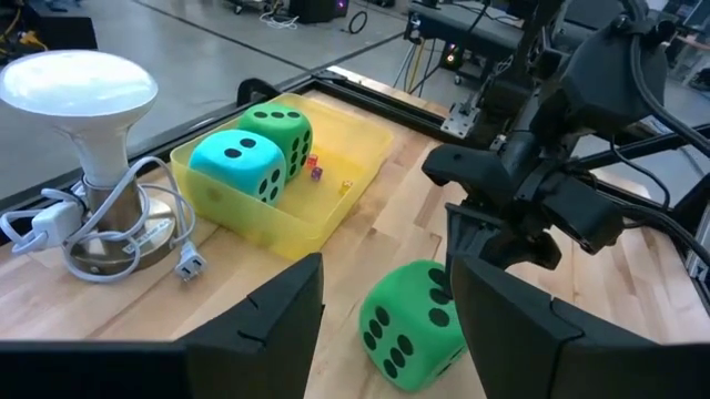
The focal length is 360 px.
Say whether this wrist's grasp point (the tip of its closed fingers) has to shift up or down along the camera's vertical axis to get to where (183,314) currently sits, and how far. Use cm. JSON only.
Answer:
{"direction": "down", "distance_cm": 7.7}

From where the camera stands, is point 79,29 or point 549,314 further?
point 79,29

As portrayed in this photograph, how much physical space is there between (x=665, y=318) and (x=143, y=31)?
3908mm

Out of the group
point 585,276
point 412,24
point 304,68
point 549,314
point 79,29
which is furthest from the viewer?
point 304,68

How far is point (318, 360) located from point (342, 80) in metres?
0.617

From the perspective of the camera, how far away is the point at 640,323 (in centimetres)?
43.1

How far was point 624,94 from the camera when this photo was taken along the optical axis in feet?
0.758

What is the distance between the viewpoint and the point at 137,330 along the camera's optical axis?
0.945ft

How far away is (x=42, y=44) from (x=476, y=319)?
3.259 m

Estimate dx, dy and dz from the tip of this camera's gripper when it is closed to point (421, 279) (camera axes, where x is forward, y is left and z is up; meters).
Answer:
(0.184, -0.041, -0.044)

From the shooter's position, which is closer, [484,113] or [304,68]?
[484,113]

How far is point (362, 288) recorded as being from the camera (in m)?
0.376

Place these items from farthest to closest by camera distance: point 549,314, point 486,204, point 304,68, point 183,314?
1. point 304,68
2. point 183,314
3. point 486,204
4. point 549,314

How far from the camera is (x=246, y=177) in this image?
361mm

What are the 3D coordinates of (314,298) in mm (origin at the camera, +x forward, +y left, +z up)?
(88, 11, -23)

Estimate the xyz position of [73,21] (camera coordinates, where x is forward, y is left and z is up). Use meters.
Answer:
(2.427, 1.942, 1.240)

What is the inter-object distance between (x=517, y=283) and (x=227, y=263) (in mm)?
328

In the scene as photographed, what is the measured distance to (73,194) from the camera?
31.1 centimetres

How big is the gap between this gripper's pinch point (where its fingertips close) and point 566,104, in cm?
21.2

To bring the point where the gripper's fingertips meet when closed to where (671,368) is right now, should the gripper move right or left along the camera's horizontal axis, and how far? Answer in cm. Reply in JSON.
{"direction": "right", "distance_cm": 2.6}

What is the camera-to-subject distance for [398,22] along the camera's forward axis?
17.282 feet

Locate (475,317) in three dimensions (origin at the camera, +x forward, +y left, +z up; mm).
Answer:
(89, -29, -29)

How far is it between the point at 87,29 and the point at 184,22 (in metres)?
1.215

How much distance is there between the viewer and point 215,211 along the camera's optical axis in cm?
38.7

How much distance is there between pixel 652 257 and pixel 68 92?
73.9 cm

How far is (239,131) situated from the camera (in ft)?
1.342

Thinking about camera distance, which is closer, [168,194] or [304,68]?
[168,194]
